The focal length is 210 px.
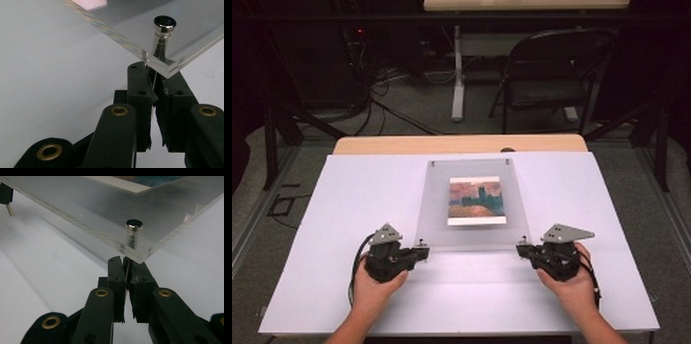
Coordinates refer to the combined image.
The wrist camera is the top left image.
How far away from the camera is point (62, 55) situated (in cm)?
17.0

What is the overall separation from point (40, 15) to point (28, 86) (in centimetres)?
7.2

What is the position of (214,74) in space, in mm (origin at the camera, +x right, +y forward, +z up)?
(98, 188, 9)

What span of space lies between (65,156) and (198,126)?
0.039 meters

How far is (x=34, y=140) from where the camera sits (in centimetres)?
13.2

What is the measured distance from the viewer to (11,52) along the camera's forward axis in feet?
0.537

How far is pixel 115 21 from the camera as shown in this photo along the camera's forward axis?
0.165 metres

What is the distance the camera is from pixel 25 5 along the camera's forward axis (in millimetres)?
191

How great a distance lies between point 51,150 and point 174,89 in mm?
46

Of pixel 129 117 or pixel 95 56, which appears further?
pixel 95 56

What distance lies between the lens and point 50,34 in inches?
7.05

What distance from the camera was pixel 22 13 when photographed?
7.30 inches

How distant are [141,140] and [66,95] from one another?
89 mm

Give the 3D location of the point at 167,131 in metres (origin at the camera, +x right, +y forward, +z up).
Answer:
(0.020, 0.073, -0.017)

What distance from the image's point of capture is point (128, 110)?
0.068 metres

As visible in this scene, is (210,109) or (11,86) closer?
(210,109)

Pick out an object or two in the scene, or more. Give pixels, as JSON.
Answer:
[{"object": "metal post", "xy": [163, 32]}]
